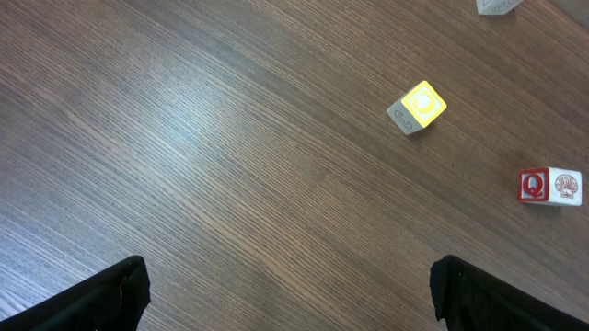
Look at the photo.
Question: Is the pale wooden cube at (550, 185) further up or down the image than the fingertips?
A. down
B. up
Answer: B. up

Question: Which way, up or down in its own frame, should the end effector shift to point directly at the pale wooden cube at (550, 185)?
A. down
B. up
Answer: A. down

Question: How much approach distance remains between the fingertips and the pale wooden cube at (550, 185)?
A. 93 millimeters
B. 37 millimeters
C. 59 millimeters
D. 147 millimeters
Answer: D. 147 millimeters

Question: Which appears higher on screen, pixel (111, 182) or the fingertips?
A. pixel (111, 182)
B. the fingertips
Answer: A. pixel (111, 182)

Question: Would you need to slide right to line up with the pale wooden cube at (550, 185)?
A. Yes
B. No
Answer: A. Yes

